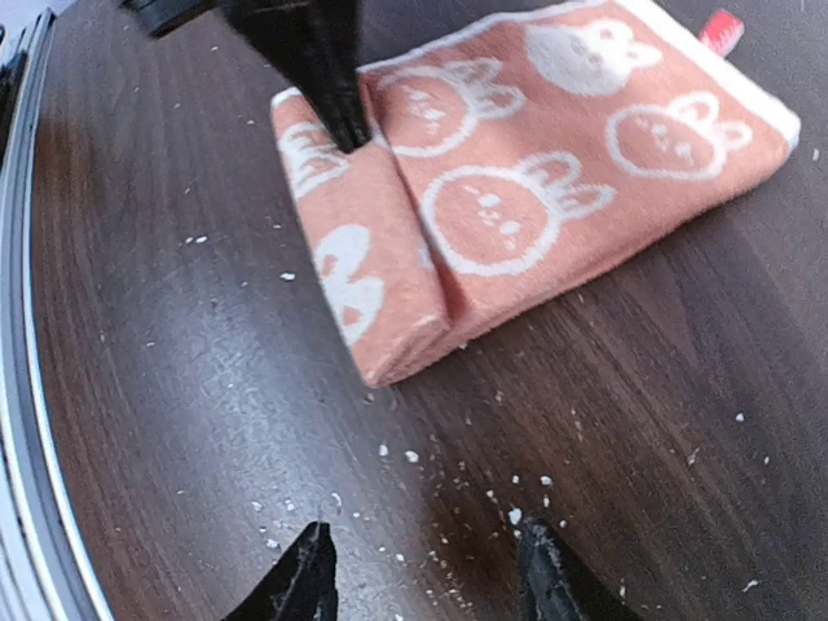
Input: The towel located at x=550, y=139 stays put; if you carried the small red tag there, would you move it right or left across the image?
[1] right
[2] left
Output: [2]
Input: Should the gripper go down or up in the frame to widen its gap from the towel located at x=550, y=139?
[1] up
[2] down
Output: [2]
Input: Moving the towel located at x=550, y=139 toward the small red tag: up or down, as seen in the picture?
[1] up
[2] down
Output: [1]
